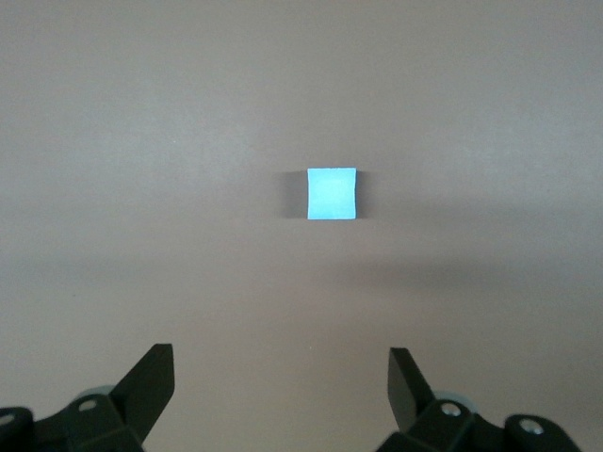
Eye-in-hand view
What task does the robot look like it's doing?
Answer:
It looks like it may be lining up to pick up the small light blue square item.
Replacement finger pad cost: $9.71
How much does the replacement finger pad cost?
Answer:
The replacement finger pad costs $9.71.
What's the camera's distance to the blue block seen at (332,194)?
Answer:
Around 43.8 centimeters.
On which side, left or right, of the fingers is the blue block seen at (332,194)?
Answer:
Right.
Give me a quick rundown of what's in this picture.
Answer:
Two black gripper fingers at the bottom edge face a plain greyish surface with a single light blue square item on it, with shadows on either side.
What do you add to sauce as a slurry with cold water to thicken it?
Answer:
Cornstarch
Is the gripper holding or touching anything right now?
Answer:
No, the jaws are open and not touching any object.
